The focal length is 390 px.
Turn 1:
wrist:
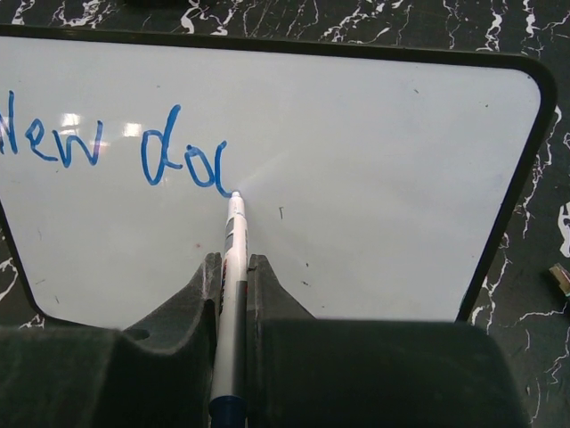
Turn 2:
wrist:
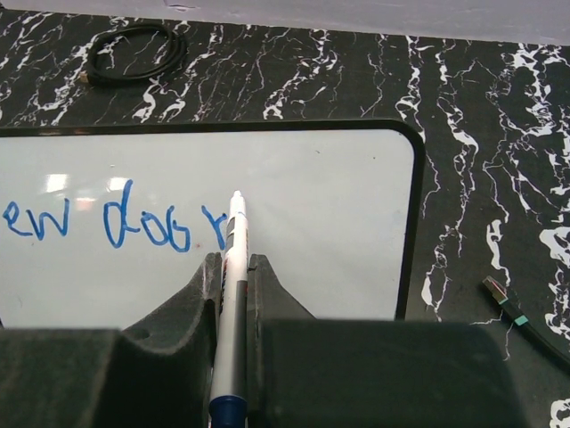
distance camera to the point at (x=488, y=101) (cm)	46.4
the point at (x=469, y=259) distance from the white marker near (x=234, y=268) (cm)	29.8
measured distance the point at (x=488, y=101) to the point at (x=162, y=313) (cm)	48.5
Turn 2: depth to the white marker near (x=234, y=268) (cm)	13.3
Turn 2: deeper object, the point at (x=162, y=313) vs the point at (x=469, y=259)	point at (x=469, y=259)
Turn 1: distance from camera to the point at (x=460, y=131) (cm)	17.6
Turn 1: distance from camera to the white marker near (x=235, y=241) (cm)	15.7
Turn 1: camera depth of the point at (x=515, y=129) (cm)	17.2
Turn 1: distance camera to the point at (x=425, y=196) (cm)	19.4
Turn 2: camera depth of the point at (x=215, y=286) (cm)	10.5
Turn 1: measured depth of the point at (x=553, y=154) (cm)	36.1
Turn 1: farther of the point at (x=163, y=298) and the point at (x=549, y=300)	point at (x=549, y=300)
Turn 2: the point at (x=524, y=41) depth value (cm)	51.5
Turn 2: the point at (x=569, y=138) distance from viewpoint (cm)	42.8
